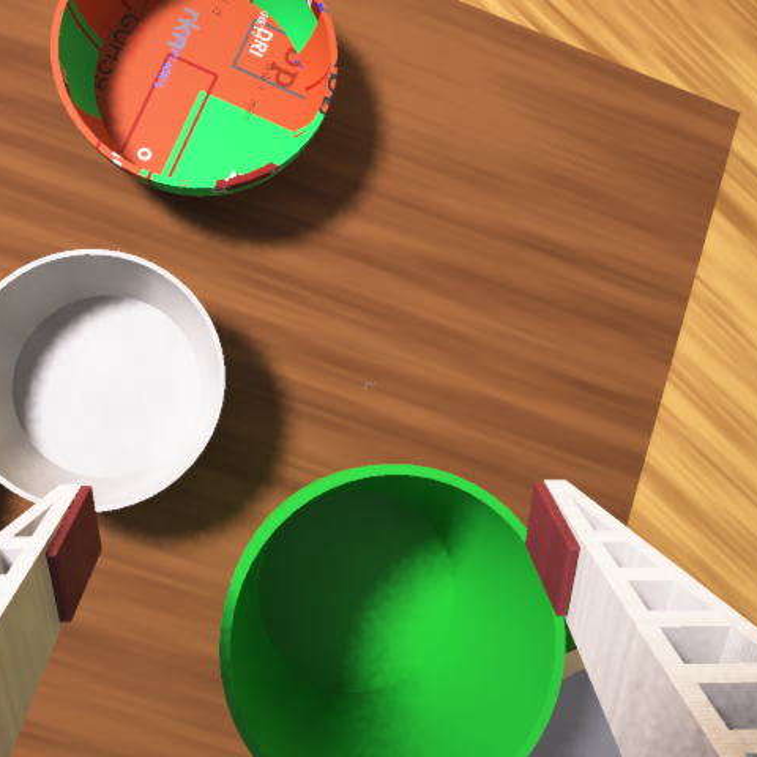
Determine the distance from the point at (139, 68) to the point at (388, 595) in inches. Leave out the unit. 7.4
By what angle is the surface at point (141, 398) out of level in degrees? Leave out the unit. 0
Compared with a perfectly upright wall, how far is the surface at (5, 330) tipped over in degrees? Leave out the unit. 20
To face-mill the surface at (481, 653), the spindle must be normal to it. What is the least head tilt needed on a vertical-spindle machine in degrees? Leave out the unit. 81
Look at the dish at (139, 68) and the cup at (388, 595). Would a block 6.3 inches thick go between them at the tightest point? no
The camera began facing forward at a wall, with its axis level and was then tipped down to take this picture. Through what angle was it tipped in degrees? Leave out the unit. 78
